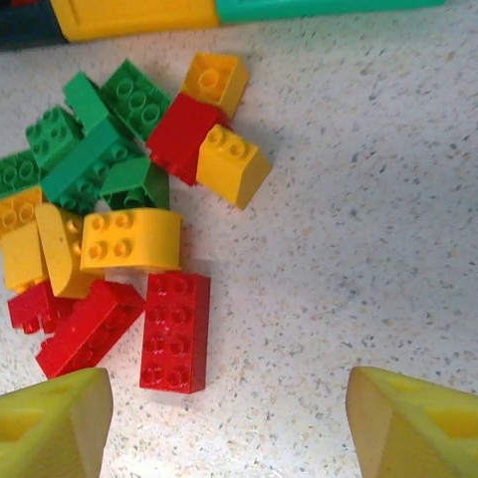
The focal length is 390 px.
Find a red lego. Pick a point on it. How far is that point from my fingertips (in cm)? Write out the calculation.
Where the fingertips would meet: at (228, 387), depth ≈ 9.3 cm
Red lego: at (177, 301), depth ≈ 21.5 cm
Forward = object depth − fingertip depth = 21.5 − 9.3 = 12.2 cm
Right of the fingertips ≈ -2.6 cm
Down from the fingertips ≈ -0.3 cm
Straight-line distance = √(forward² + right² + down²) = √(12.2² + (-2.6)² + (-0.3)²) = 12.5 cm
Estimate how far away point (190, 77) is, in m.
0.240
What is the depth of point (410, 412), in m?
0.067
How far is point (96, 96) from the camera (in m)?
0.253
